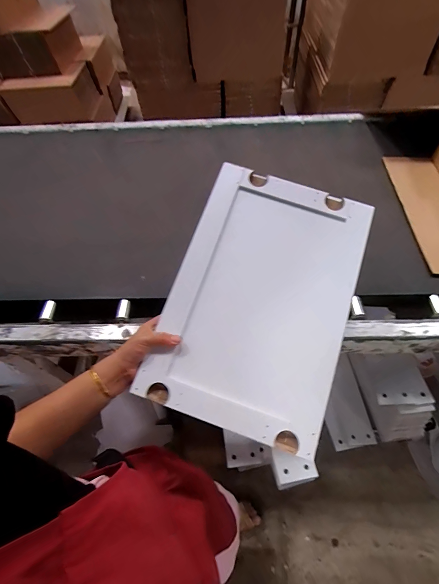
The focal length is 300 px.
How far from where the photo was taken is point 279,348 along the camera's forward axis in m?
0.438

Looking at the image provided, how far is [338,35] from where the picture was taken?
1.575 meters

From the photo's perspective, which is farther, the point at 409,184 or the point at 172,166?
the point at 172,166

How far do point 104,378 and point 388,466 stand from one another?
1.367m

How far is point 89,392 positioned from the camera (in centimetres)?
41.5

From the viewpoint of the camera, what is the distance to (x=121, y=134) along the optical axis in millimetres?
1290

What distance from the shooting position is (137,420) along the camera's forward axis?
1307mm

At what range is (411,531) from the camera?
1.132 metres

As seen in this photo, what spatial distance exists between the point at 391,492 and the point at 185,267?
140.2cm

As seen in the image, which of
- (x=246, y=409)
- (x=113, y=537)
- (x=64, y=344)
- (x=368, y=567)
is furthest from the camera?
(x=368, y=567)

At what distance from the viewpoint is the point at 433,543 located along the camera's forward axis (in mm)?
1104

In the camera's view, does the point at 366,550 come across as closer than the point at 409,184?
No

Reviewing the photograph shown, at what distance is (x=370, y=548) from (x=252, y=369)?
48.20 inches

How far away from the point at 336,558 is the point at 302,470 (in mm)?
535

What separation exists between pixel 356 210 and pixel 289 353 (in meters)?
0.271

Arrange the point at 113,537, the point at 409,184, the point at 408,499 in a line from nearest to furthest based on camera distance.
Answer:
1. the point at 113,537
2. the point at 409,184
3. the point at 408,499

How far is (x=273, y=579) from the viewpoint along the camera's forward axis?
1.091 m

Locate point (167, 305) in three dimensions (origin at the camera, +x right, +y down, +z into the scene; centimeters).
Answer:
(-8.1, 2.0, 45.9)

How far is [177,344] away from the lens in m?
0.433

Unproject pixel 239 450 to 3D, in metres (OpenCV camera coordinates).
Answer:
(0.072, 0.569, 1.061)

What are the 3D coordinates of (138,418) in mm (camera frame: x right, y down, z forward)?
(-359, 560, 1310)

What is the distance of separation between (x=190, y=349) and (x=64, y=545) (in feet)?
0.905

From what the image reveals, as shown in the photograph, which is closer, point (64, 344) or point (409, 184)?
point (64, 344)
